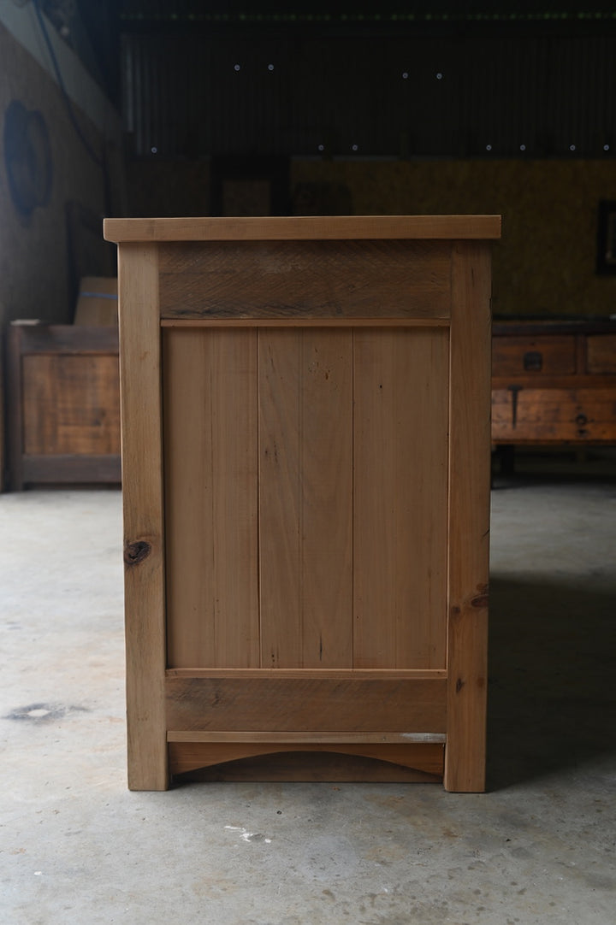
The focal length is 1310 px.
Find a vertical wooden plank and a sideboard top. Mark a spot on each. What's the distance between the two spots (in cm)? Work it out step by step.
Vertical wooden plank: at (470, 519), depth ≈ 192.8 cm
Sideboard top: at (303, 226), depth ≈ 189.5 cm
Gap across the image ≈ 49.2 cm
Depth gap = 192.8 - 189.5 = 3.3 cm
Straight-line distance = √(gap across the image² + depth gap²) = √(49.2² + 3.3²) = 49.3 cm
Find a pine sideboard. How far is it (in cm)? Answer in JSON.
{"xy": [304, 493], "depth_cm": 195.2}
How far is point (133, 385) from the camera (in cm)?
192.7
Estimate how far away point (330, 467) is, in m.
1.950
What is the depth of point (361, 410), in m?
1.942
